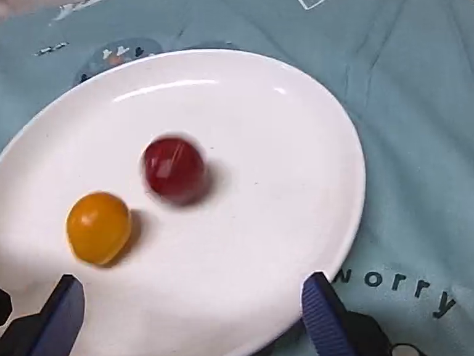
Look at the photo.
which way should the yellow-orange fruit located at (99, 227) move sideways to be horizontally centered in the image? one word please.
right
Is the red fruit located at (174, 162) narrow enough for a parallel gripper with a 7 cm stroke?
yes
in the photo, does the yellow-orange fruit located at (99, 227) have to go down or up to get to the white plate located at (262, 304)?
down
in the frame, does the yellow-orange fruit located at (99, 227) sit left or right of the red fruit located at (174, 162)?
left
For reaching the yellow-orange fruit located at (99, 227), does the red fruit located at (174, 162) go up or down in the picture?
down
